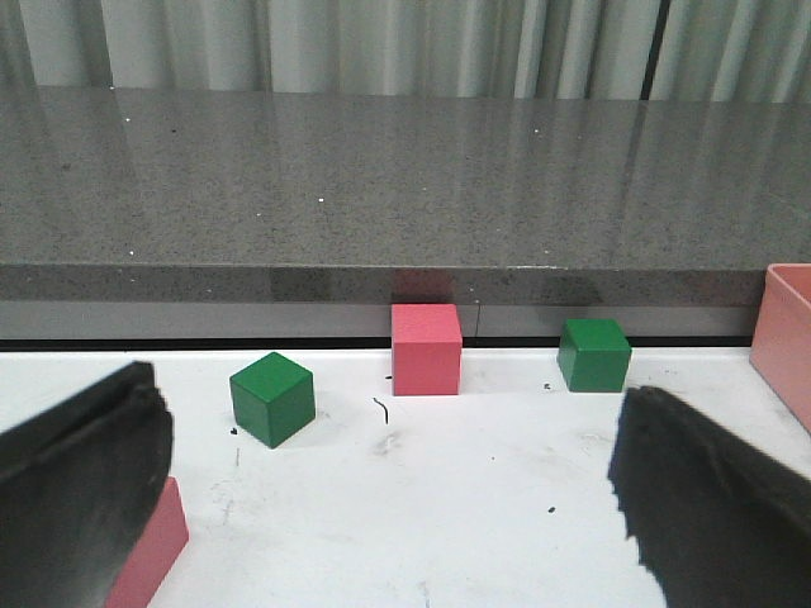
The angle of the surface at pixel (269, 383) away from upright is 90°.
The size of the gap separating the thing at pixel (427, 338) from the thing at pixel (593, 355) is 10 centimetres.
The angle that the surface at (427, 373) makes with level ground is 88°.
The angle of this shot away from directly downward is 57°.
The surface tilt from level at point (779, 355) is 86°.
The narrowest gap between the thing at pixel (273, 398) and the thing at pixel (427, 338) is 7 centimetres.
